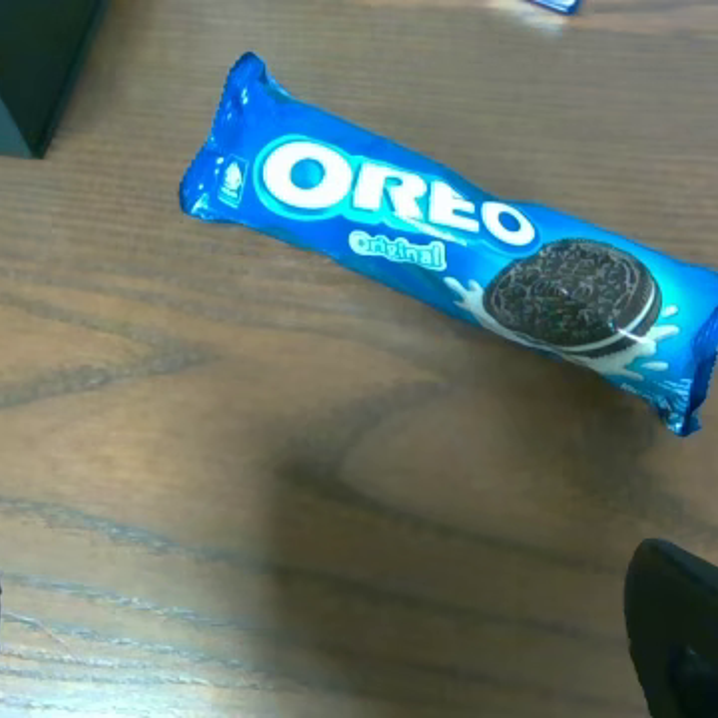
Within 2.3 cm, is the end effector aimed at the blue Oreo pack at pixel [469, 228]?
no
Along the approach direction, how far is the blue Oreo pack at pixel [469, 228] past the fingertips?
0.118 m
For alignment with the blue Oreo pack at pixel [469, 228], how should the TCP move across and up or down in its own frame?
right: 0.049 m and up: 0.026 m
